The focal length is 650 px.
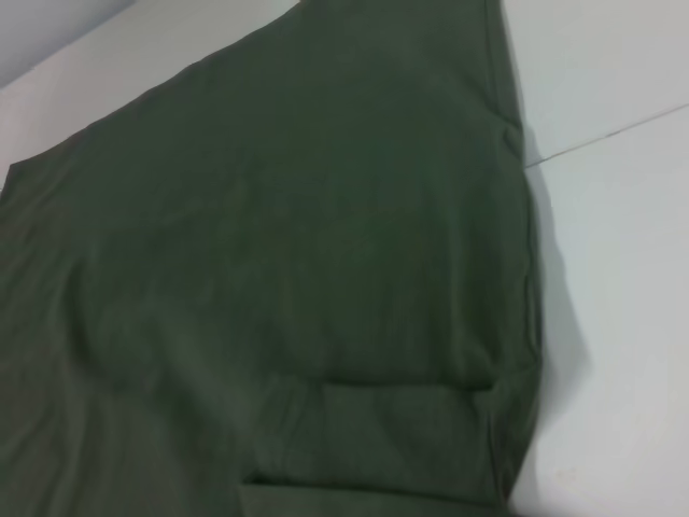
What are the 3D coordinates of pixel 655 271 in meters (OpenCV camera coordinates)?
(0.110, 0.004, 0.237)

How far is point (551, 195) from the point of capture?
28.4cm

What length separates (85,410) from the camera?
1.185 feet

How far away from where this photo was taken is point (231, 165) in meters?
0.455

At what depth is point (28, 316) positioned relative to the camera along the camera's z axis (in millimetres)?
474

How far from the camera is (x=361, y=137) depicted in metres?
0.390

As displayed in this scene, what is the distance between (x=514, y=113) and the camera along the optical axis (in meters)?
0.329

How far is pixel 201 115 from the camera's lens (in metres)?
0.533

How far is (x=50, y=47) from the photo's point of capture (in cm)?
94.8

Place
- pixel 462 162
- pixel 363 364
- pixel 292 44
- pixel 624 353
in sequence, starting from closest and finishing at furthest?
pixel 624 353 < pixel 363 364 < pixel 462 162 < pixel 292 44

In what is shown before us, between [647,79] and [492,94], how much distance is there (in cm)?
7.8

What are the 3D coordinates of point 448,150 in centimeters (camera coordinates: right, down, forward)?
(5.1, -5.8, 33.7)

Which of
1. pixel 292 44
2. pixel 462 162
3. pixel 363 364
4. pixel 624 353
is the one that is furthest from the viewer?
pixel 292 44

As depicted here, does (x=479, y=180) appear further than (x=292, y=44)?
No

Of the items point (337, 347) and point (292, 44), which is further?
point (292, 44)

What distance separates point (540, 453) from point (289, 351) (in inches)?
5.07

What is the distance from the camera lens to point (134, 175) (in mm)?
532

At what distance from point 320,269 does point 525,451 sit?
14.7 cm

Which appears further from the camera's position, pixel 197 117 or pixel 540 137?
pixel 197 117

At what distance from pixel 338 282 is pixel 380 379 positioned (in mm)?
66

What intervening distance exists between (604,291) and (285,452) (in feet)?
0.458

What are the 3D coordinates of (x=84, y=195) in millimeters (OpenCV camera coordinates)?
(-226, -56, 560)

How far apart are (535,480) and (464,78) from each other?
0.235 metres
